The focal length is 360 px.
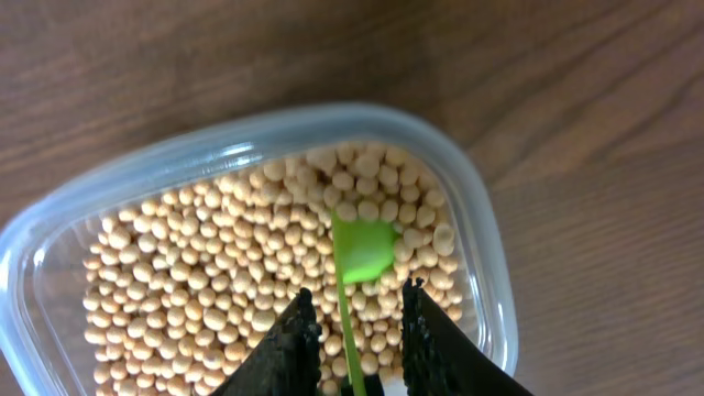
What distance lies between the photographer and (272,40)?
6.37 inches

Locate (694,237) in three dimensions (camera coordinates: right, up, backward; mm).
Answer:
(169, -20, -173)

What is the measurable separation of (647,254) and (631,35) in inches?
4.11

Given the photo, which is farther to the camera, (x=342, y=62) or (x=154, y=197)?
(x=342, y=62)

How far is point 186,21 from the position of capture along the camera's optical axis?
162mm

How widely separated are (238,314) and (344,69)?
0.113 metres

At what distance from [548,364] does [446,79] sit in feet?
0.522

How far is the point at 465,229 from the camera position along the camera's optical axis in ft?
0.350

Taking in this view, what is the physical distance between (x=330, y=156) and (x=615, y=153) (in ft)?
0.460

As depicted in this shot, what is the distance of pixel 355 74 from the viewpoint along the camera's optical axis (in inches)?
6.43

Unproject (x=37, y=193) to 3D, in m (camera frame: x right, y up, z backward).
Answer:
(-0.159, 0.002, -0.180)

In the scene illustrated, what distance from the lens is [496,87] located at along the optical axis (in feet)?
0.532

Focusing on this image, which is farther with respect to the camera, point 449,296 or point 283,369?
point 449,296

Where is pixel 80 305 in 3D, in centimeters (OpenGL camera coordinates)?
(-9.8, -4.0, -13.0)

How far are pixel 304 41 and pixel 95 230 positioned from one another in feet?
0.377

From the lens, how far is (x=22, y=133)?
175 mm

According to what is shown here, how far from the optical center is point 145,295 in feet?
0.428

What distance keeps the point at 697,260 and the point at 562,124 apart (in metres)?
0.099

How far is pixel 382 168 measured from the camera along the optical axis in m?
0.116

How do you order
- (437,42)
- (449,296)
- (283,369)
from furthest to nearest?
(437,42) > (449,296) > (283,369)

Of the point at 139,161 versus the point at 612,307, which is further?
the point at 612,307

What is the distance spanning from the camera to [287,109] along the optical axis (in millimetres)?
168

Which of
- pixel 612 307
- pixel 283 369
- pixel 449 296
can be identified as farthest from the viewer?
pixel 612 307
